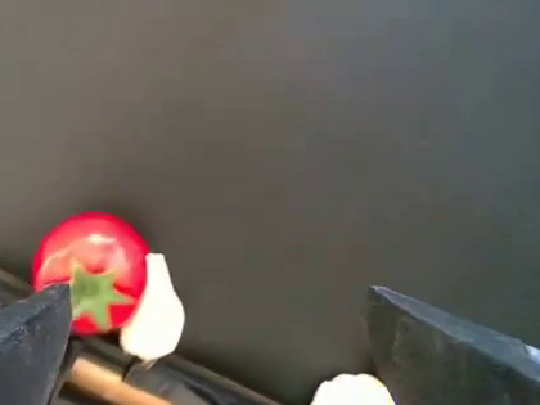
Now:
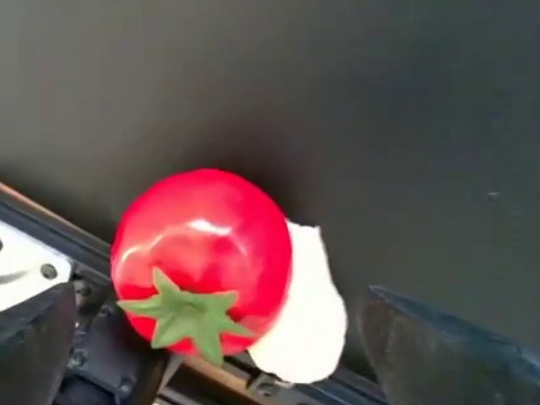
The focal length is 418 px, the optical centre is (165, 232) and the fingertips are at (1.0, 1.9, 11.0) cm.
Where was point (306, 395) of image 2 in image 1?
[164, 374]
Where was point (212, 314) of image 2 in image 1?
[104, 290]
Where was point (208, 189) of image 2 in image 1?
[98, 220]
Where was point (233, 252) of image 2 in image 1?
[116, 252]
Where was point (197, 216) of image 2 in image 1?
[93, 232]
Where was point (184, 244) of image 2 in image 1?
[87, 248]
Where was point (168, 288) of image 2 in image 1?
[79, 271]
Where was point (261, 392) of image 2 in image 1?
[133, 379]
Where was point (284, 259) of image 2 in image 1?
[143, 261]
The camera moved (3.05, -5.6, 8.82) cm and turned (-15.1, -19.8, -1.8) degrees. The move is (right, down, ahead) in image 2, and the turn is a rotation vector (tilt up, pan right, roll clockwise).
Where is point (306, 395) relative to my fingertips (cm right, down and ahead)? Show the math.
Same point in image 1: (164, 374)
Lens distortion: small
With the camera's turn undone = (164, 374) rotated by (15.1, 19.8, 1.8) degrees = (308, 265)
Shift in y = 265 - 395 = -130 px
Pixels from centre = 265 - 232 = 33 px
Depth = (focal length × move down - pixels from centre × move ahead) / shift = (418 × (-5.6) - 33 × 8.82) / (-130) = (-2340.8 - 291.06) / (-130) = -2631.86 / (-130) = 20.2 cm
Right of the camera ≈ 6.9 cm
Down from the camera ≈ 8.0 cm
Offset = (right, down, depth) - fingertips = (6.9, 8.0, 20.2) - (1.0, 1.9, 11.0) = (5.9, 6.1, 9.2) cm
Between the fingers? no
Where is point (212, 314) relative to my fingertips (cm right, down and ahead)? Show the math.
Same point in image 1: (104, 290)
Lens distortion: small
With the camera's turn undone = (104, 290) rotated by (15.1, 19.8, 1.8) degrees = (251, 178)
Shift in y = 178 - 314 = -136 px
Pixels from centre = 178 - 232 = -54 px
Depth = (focal length × move down - pixels from centre × move ahead) / shift = (418 × (-5.6) - (-54) × 8.82) / (-136) = (-2340.8 - (-476.28)) / (-136) = -1864.52 / (-136) = 13.7 cm
Right of the camera = (x - centre x) × depth / focal length = (212 - 165) × 13.7 / 418 = 1.5 cm
Down from the camera = (y - centre y) × depth / focal length = (314 - 232) × 13.7 / 418 = 2.7 cm
Offset = (right, down, depth) - fingertips = (1.5, 2.7, 13.7) - (1.0, 1.9, 11.0) = (0.5, 0.8, 2.7) cm
Between the fingers? no
